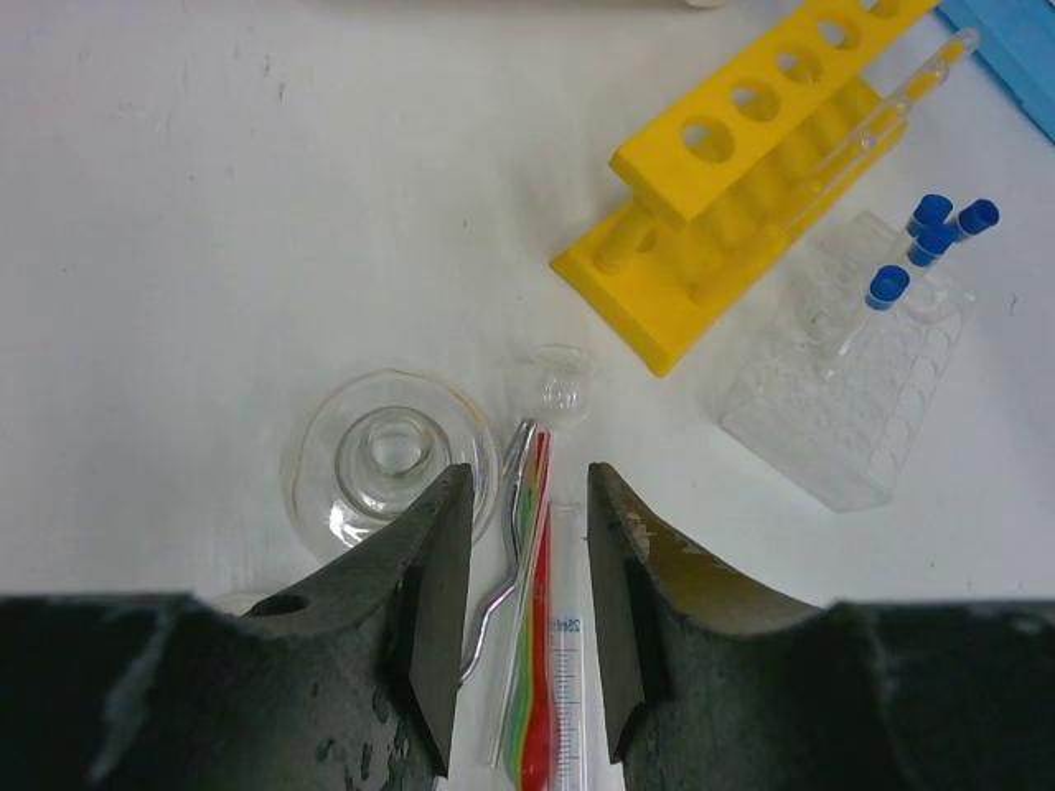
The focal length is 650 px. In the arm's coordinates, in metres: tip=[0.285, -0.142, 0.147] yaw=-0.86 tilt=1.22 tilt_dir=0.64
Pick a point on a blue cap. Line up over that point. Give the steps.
Blue cap: at (892, 279)
Spot straight below the gripper: (467, 539)
Error right in the image ≈ 0.158 m
Error up in the image ≈ 0.095 m
Image right, in the arm's axes = (cos(yaw), sin(yaw)) = (cos(-0.86), sin(-0.86)) = (0.652, -0.758)
Image up, in the arm's axes = (-sin(yaw), cos(yaw)) = (0.758, 0.652)
Move = error right × image right + error up × image up = 0.158 × (0.652, -0.758) + 0.095 × (0.758, 0.652) = (0.175, -0.058) m
Target = tip + move = (0.285, -0.142) + (0.175, -0.058) = (0.460, -0.200) m
Distance to move = √(0.175² + (-0.058)²) = 0.184 m
Lined up to begin with (within 0.02 m)? 0.184 ≥ 0.02, so no
